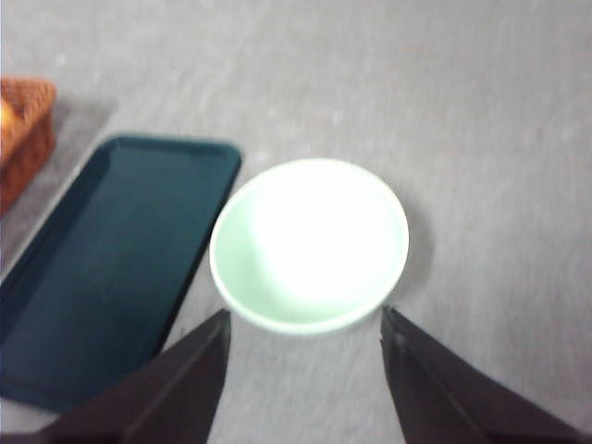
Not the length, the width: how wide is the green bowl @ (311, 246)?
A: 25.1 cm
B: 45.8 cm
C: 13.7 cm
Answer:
C
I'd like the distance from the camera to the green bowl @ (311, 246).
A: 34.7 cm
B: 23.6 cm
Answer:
A
